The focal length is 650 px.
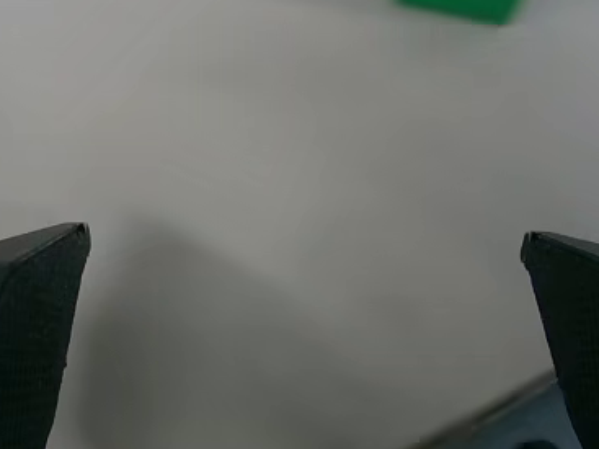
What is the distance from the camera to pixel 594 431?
8.3 centimetres

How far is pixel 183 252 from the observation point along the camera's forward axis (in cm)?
11.2

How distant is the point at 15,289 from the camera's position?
70mm

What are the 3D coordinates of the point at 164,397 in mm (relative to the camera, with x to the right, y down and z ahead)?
(-21, 26, 98)

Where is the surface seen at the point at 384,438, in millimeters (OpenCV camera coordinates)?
(13, 33, 102)

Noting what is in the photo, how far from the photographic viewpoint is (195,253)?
0.11 m

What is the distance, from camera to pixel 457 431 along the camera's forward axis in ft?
0.34

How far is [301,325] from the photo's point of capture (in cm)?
10.8

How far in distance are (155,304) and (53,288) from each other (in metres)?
0.03

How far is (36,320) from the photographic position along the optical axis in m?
0.08

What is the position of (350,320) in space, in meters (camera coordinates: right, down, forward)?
(0.008, 0.016, 0.109)

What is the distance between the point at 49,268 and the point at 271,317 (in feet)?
0.13

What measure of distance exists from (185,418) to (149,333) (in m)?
0.01

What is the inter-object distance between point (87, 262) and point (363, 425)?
0.05m

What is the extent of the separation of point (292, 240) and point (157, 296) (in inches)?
1.02

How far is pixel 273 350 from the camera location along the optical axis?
105mm

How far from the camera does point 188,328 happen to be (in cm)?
10.5
